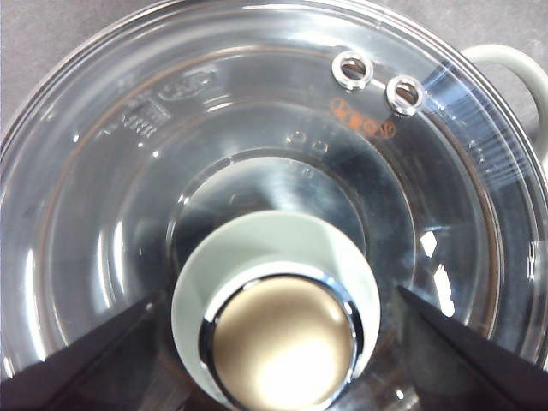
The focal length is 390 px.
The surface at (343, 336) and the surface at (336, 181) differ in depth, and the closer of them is the surface at (343, 336).
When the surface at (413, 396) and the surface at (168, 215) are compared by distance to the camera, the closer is the surface at (413, 396).
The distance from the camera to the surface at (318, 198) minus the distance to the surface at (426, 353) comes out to 6.3 inches.
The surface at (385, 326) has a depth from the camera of 10.1 inches.
